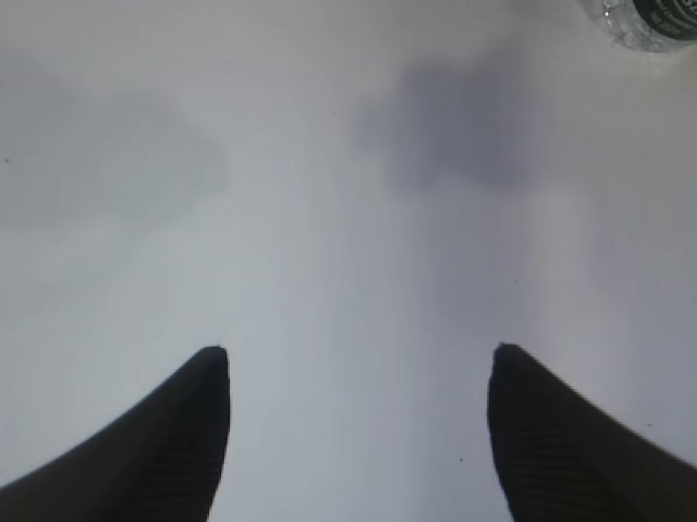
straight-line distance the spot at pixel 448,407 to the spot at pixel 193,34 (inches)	9.2
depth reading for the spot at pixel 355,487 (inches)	11.3
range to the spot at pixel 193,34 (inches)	10.6
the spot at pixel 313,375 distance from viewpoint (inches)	11.1
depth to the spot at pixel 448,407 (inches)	11.3
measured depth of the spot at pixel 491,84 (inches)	11.0
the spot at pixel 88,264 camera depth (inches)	10.7
